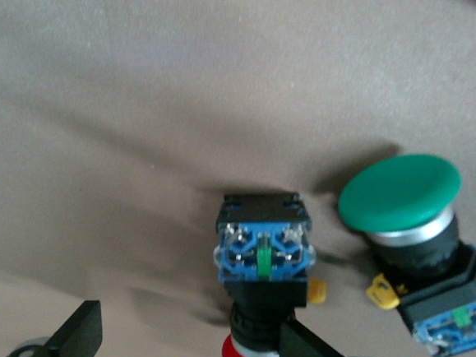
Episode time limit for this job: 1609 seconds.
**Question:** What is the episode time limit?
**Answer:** 1609 seconds

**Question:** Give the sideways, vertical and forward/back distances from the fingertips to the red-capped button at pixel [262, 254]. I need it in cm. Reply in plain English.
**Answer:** 3 centimetres to the right, 5 centimetres up and 5 centimetres back, relative to the hand.

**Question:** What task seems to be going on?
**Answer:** picking up or sorting push-button switches

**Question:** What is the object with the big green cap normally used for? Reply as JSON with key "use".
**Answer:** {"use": "pressing by hand to switch or start a machine or circuit"}

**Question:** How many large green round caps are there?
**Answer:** one

